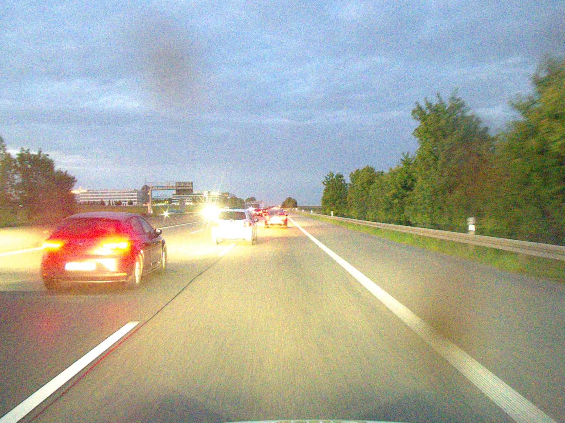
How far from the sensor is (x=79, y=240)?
8.96 meters

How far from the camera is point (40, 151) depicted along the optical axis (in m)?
78.4

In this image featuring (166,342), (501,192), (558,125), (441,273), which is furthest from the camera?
(501,192)

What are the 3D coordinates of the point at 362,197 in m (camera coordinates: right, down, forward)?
(8.35, -1.42, 60.10)

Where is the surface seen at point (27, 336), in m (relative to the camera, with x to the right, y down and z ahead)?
(-3.09, 1.45, 7.01)

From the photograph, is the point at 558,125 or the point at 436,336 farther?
the point at 558,125

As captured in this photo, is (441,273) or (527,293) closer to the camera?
(527,293)

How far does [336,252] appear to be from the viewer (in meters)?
20.6

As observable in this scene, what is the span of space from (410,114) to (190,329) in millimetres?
29241

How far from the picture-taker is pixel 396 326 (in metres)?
7.65

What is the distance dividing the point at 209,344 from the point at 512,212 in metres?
16.6

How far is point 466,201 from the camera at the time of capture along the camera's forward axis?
92.9 feet

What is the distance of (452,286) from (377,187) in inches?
1549

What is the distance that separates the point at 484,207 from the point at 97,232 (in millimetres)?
16759

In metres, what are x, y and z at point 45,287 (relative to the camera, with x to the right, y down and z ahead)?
(-3.54, 1.09, 8.63)

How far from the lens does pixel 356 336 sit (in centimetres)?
701

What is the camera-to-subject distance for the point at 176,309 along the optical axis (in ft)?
28.8

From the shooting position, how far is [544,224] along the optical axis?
1961 cm

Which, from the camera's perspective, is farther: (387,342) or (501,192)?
(501,192)

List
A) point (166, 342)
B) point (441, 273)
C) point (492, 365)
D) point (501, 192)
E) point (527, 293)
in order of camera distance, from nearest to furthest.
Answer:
point (492, 365) → point (166, 342) → point (527, 293) → point (441, 273) → point (501, 192)

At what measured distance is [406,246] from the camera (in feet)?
81.4

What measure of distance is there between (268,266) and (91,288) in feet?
24.5

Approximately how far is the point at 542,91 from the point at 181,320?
699 inches
